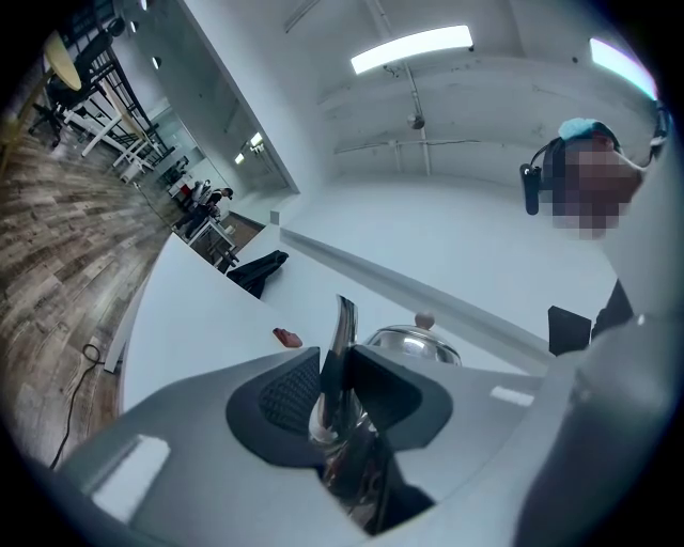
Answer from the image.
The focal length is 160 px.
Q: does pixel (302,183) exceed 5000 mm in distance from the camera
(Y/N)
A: N
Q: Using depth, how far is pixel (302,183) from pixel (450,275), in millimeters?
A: 2310 mm
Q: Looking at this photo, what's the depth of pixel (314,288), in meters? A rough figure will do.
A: 1.43 m
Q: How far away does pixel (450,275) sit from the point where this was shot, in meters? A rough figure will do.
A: 0.88 m
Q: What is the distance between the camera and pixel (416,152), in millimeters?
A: 1513 mm
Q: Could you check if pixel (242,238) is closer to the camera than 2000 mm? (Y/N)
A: N
